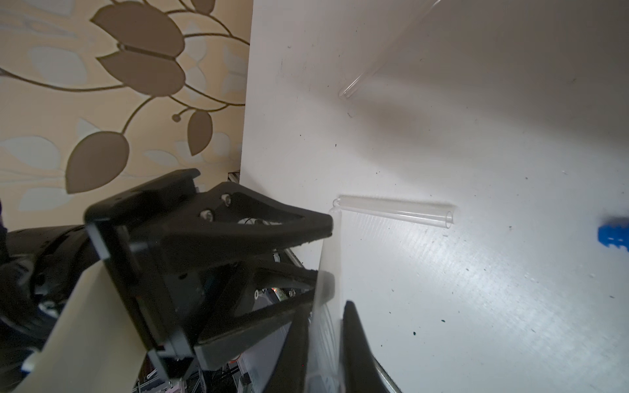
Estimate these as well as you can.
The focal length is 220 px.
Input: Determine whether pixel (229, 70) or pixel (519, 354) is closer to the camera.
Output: Pixel (519, 354)
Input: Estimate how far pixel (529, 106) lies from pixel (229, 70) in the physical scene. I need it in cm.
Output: 55.1 cm
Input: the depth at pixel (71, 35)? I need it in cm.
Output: 36.0 cm
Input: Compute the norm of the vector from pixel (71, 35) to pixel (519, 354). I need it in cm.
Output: 69.2 cm
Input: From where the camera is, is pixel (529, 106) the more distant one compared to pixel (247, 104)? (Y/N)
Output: N
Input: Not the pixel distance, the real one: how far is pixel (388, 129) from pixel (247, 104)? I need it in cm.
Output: 37.5 cm
